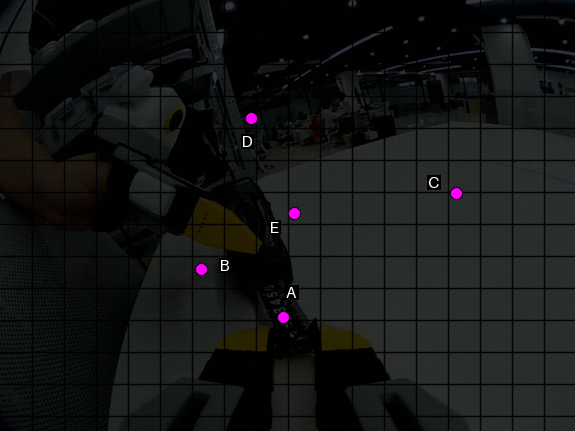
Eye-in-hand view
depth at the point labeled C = 23 centimeters
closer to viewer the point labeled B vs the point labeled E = the point labeled B
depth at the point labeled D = 564 centimeters
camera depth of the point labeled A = 13 centimeters
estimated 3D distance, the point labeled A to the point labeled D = 617 centimeters
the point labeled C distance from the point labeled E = 22 centimeters
